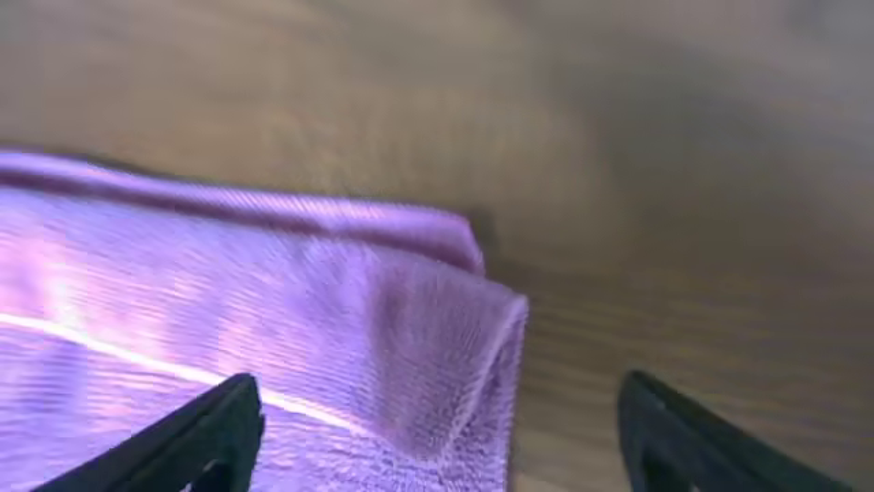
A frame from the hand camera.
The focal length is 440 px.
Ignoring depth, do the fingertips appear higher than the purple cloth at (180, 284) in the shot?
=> Nope.
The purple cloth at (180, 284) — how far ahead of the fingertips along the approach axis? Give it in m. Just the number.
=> 0.066
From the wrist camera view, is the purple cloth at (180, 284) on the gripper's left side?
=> Yep.
